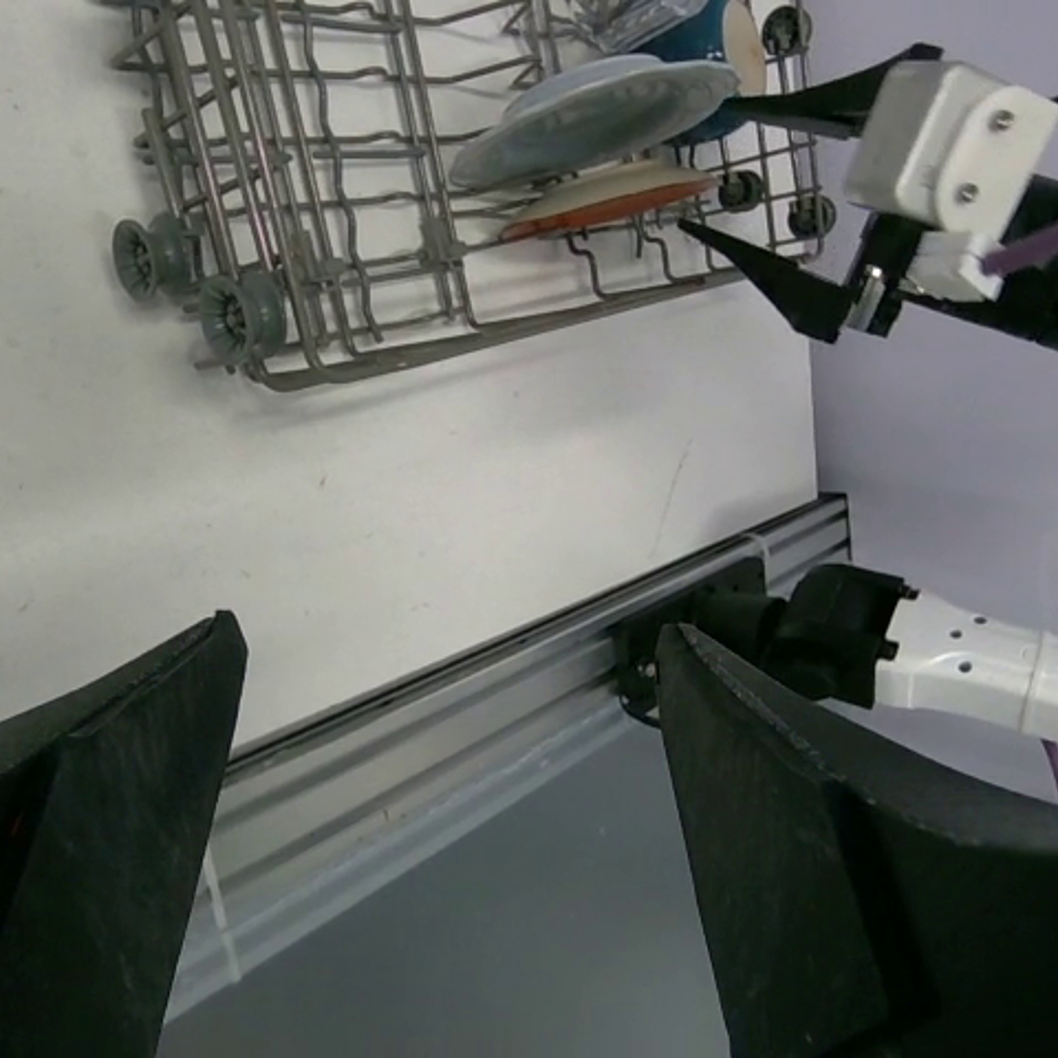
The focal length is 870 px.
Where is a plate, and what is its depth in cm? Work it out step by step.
Pixel: (613, 115)
Endpoints: (455, 162), (735, 75)
Size in pixels = sqrt((735 - 455)^2 + (162 - 75)^2) = 293 px
True size: about 13.6 cm
Distance = focal length * true size / size in pixels = 870 * 13.6 / 293 = 40.4 cm
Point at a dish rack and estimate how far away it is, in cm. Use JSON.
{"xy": [316, 236], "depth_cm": 40.5}
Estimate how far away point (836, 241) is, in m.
0.786
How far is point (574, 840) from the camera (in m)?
0.563
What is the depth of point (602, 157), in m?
0.476
